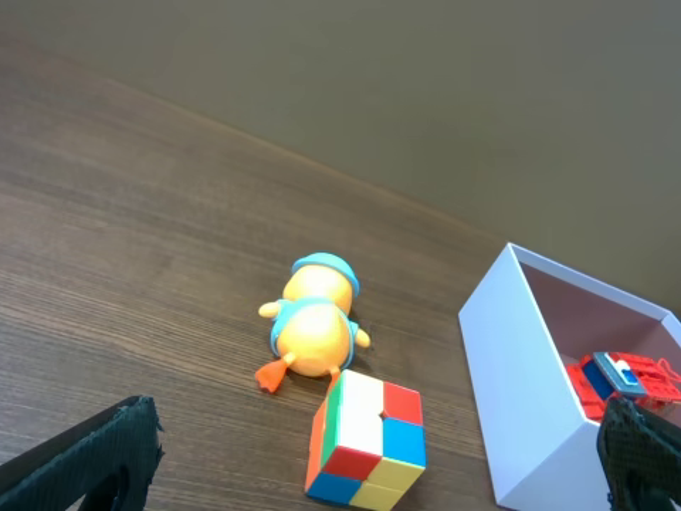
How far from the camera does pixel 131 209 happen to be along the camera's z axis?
38.6 centimetres

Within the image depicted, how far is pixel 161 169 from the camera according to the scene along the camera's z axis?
452mm

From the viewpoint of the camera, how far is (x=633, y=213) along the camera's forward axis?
0.61 metres

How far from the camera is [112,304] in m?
0.30

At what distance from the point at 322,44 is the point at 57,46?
0.31m

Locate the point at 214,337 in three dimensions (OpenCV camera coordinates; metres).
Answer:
(-0.082, 0.054, 0.313)

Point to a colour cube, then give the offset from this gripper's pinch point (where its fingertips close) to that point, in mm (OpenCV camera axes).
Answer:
[369, 440], offset (7, 59, 135)

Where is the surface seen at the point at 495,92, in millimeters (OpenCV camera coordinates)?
(189, -198, 544)

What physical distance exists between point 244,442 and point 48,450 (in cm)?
20.2

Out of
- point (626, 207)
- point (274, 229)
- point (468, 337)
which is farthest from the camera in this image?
point (626, 207)

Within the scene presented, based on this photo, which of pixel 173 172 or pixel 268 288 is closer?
pixel 268 288

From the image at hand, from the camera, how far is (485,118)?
0.56 metres

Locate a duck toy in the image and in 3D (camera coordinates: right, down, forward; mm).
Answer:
[312, 325], at (-17, 45, 295)

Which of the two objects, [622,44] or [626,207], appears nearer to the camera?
[622,44]

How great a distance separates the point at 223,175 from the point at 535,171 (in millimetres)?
394

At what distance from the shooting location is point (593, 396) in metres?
0.35

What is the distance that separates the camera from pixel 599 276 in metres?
0.67

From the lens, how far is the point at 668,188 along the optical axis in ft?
1.93

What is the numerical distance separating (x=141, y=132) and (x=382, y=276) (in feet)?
0.95
